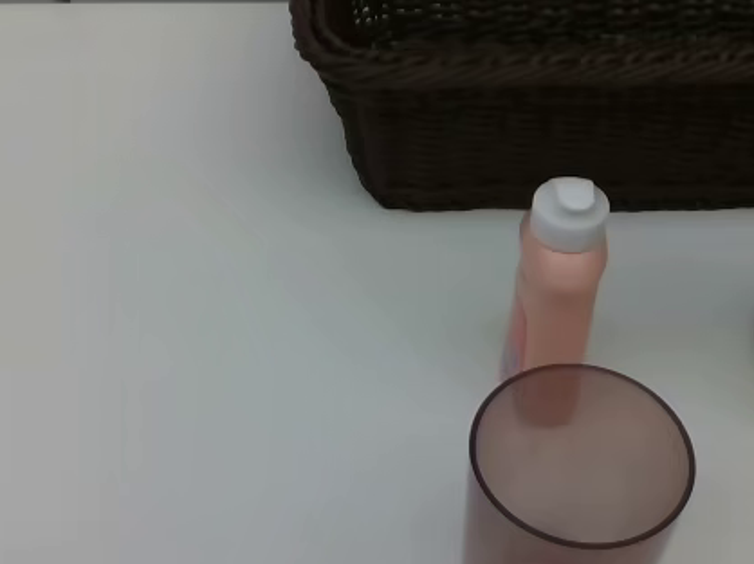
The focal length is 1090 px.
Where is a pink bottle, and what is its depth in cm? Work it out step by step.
Position in the image: (558, 294)
Edges: (517, 274), (597, 285)
Size in the image = sqrt((597 - 517)**2 + (285 - 274)**2) = 81 px
Physical size ~ 3.0 cm
Distance = focal length * physical size / size in the image = 1090 * 3.0 / 81 = 40.4 cm
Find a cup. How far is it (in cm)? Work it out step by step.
Position in the image: (578, 510)
Edges: (467, 508), (674, 519)
Size in the image = sqrt((674 - 467)**2 + (519 - 508)**2) = 207 px
Physical size ~ 6.5 cm
Distance = focal length * physical size / size in the image = 1090 * 6.5 / 207 = 34.2 cm
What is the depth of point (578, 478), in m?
0.375
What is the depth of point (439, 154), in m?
0.528
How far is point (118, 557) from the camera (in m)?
0.429
